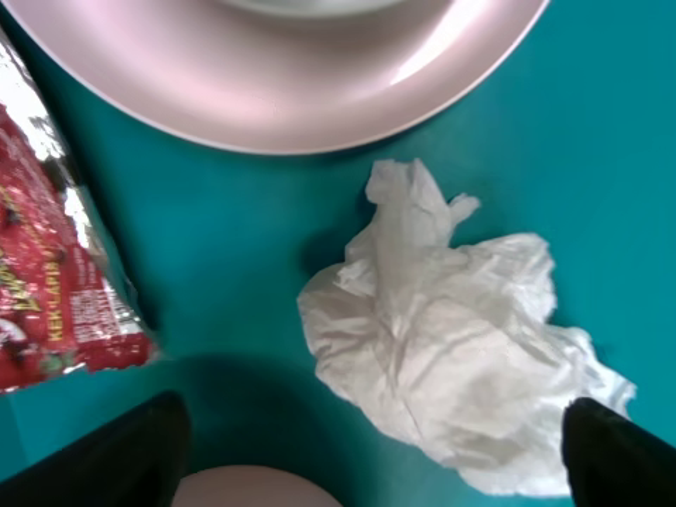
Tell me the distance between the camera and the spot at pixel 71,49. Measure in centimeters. 14.1
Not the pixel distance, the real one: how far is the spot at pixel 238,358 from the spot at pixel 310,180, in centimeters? 7.3
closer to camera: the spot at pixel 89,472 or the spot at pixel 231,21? spot at pixel 89,472
